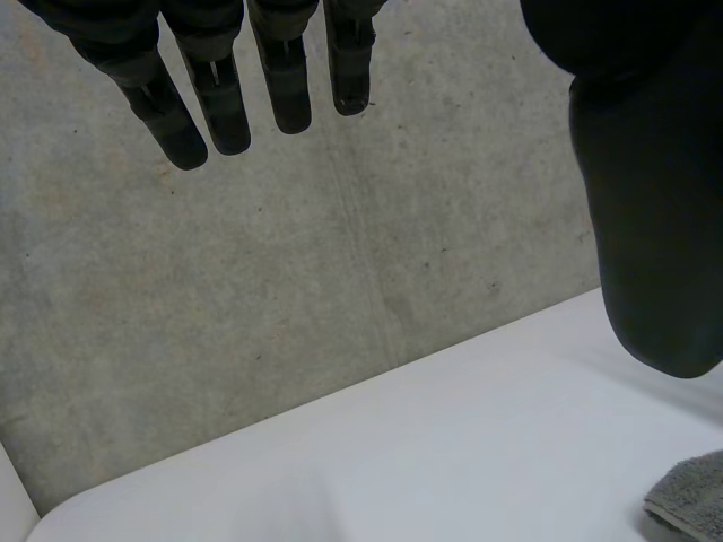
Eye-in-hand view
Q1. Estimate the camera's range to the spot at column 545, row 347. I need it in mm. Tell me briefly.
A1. It's about 693 millimeters away.

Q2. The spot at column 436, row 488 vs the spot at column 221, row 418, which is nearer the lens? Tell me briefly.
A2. That's the spot at column 436, row 488.

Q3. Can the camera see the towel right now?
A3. yes

